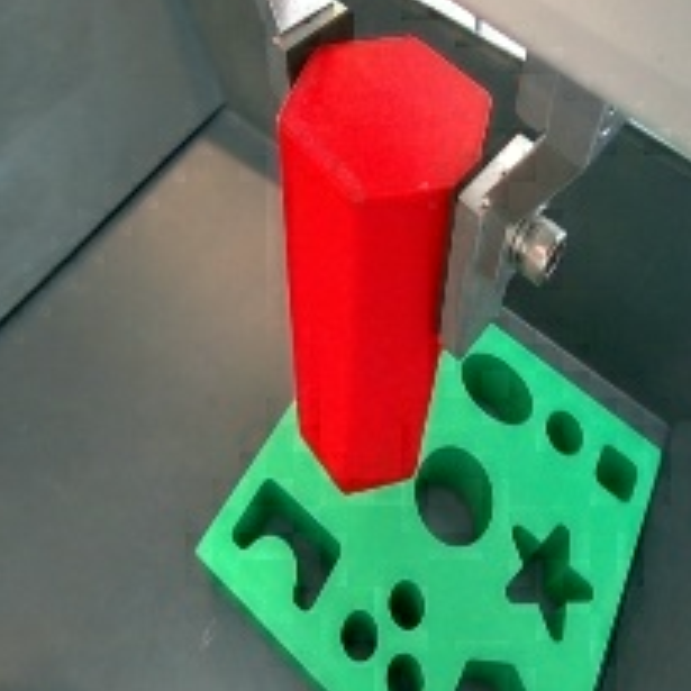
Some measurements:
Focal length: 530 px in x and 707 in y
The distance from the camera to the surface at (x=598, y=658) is 12.1 inches.
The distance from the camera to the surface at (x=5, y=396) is 16.5 inches.
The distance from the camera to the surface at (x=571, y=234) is 16.3 inches.
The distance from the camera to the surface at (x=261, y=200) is 20.3 inches.
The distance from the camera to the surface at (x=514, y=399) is 15.8 inches.
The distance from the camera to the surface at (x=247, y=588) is 12.5 inches.
